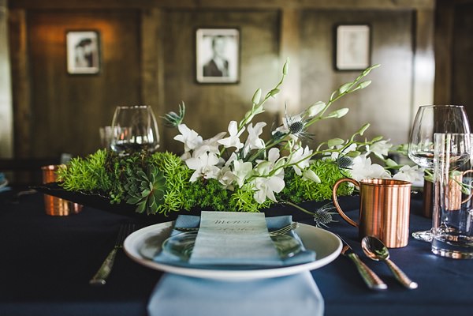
Before I do anything, I need to know how wide the wine glass at <426, 143> is. Report lengths in millimetres.
89mm
Measure the width of the copper mug at <381, 209> from the image. Report lengths in millimetres.
122mm
how far the wine glass at <426, 143> from the menu card at <233, 239>
Report lengths in millimetres.
369mm
What is the longest measurement of the wine glass at <426, 143> in millimetres?
203mm
